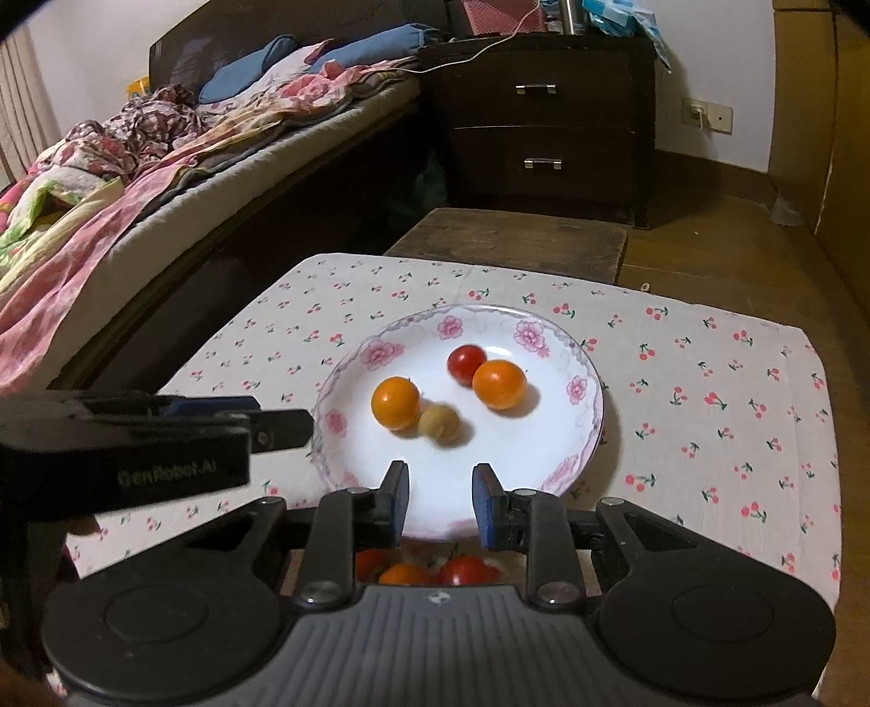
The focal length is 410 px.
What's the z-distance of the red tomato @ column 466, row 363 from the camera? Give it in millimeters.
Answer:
282 mm
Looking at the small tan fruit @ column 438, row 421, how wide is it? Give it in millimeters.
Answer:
28 mm
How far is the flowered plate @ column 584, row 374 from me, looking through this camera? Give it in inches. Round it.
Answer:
10 in
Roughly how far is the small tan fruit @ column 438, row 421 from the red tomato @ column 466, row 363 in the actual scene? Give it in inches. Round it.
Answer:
2 in
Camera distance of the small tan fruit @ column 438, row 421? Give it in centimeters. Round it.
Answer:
25 cm
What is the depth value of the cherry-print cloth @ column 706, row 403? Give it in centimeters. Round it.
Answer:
25 cm
